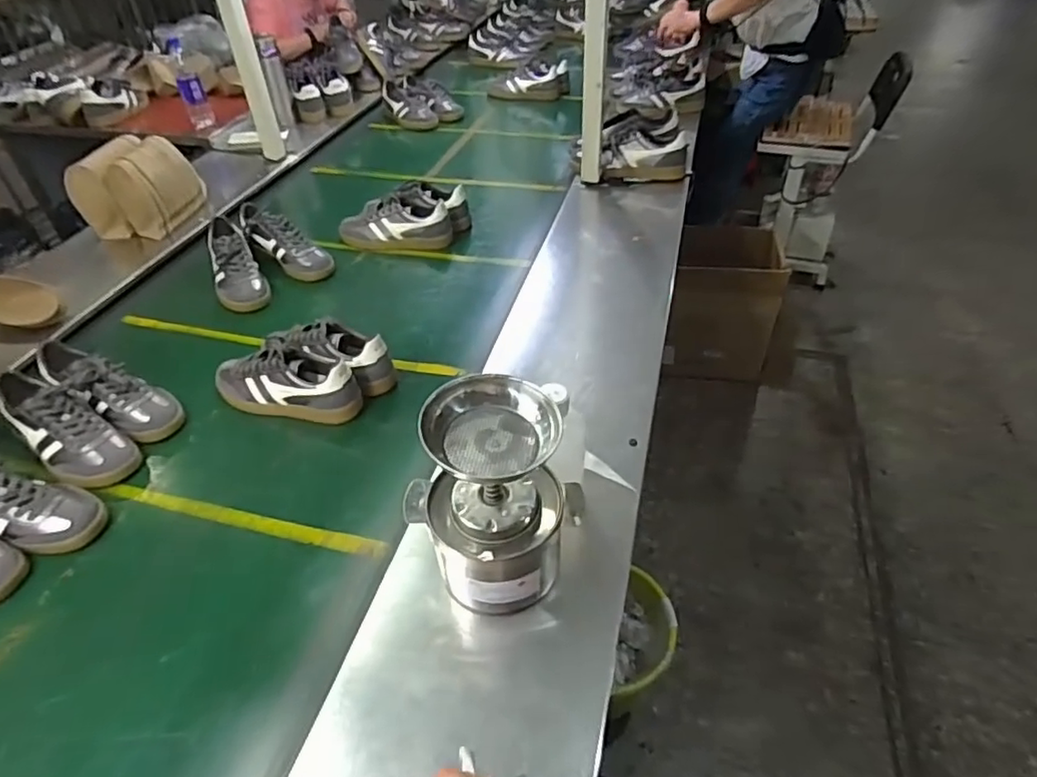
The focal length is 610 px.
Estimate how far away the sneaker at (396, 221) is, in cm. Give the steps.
Opposite edges: (338, 228), (453, 229)
Physical size across the view: about 25.3 cm
Size in pixels = sqrt((453 - 338)^2 + (229 - 228)^2) = 115 px
Depth = focal length * physical size / size in pixels = 610 * 25.3 / 115 = 134.2 cm
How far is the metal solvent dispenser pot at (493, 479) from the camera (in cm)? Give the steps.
Opposite edges: (492, 373), (492, 614)
Physical size across the view: about 24.5 cm
Size in pixels = 614 - 373 = 241 px
Depth = focal length * physical size / size in pixels = 610 * 24.5 / 241 = 62.0 cm
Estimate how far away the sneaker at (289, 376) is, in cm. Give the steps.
Opposite edges: (214, 377), (364, 398)
Physical size across the view: about 23.2 cm
Size in pixels = sqrt((364 - 214)^2 + (398 - 377)^2) = 151 px
Depth = focal length * physical size / size in pixels = 610 * 23.2 / 151 = 93.7 cm
